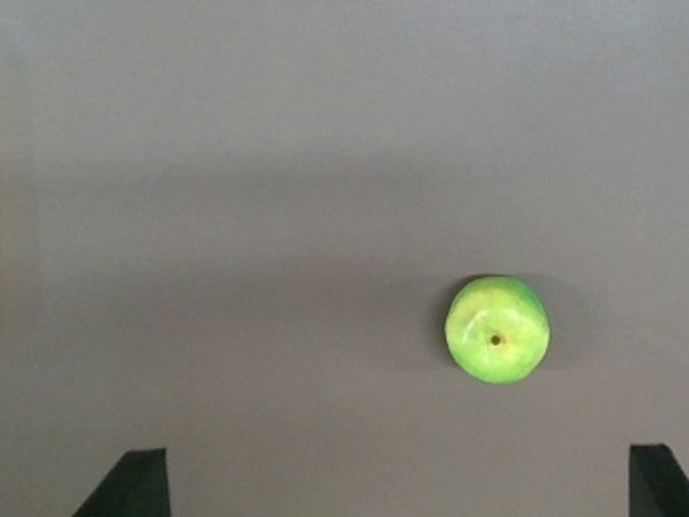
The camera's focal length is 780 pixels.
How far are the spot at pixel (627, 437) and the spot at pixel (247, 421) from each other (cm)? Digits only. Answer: 32.8
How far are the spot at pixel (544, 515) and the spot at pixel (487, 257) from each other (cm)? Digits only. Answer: 24.3
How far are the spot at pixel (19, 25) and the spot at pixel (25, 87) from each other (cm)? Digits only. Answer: 5.0
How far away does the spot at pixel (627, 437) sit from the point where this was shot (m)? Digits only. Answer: 0.664
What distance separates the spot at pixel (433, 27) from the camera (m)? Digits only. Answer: 0.592
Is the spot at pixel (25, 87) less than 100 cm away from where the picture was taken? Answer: Yes.
